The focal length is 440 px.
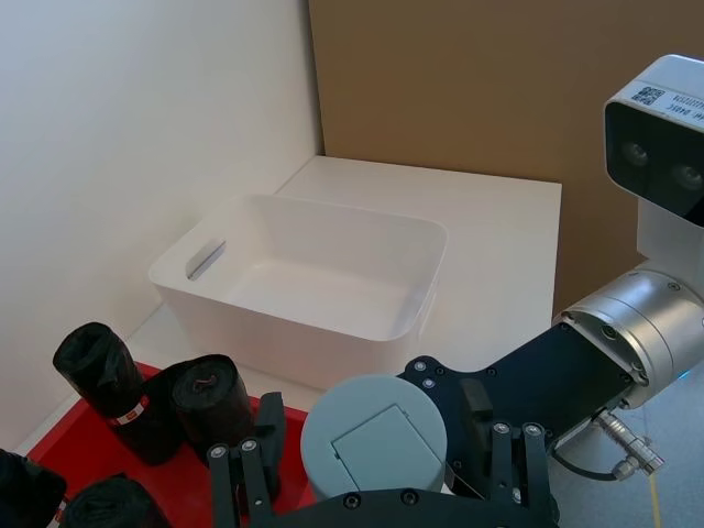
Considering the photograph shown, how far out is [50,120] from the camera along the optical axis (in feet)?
1.36

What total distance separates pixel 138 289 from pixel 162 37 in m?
0.31

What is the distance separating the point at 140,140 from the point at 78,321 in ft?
0.73

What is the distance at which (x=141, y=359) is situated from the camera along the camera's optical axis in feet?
1.72

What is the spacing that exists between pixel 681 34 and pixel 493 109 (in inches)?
10.40

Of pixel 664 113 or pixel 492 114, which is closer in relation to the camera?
pixel 664 113

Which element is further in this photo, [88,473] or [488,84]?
[488,84]

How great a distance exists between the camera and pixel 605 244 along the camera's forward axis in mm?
808

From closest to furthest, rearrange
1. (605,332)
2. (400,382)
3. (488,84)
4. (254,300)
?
(400,382) < (605,332) < (254,300) < (488,84)

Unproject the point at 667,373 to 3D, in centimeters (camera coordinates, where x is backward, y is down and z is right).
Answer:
(-20.3, 5.4, 14.8)

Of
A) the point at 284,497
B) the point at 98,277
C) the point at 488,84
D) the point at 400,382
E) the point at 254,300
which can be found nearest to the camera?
the point at 400,382

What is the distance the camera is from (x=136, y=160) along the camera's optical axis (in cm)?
51.6

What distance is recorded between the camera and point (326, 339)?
0.39 meters

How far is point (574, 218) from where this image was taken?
2.631 feet

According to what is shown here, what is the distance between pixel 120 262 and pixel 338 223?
0.878ft

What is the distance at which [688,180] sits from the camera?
0.15m

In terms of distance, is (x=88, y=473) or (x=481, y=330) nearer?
(x=88, y=473)

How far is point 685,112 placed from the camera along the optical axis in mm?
138

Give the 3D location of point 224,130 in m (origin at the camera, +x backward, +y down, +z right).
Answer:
(-0.657, -0.194, -0.196)

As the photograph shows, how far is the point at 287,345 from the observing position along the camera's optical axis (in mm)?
426

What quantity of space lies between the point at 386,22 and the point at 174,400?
0.69 metres

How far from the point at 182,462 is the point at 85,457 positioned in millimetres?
86

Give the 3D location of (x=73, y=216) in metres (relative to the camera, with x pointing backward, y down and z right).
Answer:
(-0.453, -0.044, -0.296)
